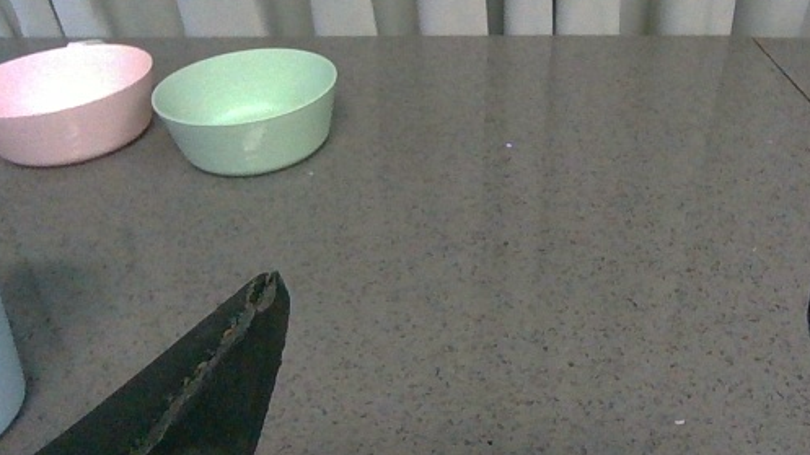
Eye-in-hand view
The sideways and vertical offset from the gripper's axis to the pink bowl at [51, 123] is 0.276 m to the left and 0.123 m down.
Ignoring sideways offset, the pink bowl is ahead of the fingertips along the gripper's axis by 0.277 m.
